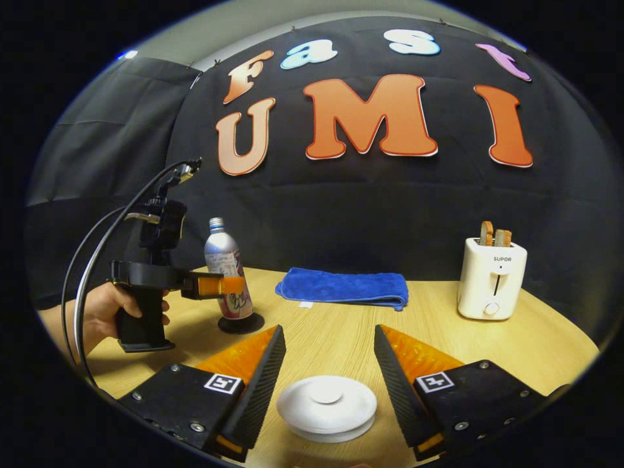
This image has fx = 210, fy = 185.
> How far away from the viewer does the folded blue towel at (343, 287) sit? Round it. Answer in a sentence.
The estimated depth of the folded blue towel at (343, 287) from the camera is 46 centimeters.
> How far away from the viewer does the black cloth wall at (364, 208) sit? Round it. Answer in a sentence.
The estimated depth of the black cloth wall at (364, 208) from the camera is 50 centimeters.
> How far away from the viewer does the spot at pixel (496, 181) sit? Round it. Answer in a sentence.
The estimated depth of the spot at pixel (496, 181) from the camera is 33 centimeters.
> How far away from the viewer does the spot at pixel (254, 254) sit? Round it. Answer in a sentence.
The estimated depth of the spot at pixel (254, 254) from the camera is 69 centimeters.
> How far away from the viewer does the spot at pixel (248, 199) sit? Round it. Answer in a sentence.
The estimated depth of the spot at pixel (248, 199) from the camera is 65 centimeters.
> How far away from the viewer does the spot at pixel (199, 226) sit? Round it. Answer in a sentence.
The estimated depth of the spot at pixel (199, 226) from the camera is 70 centimeters.
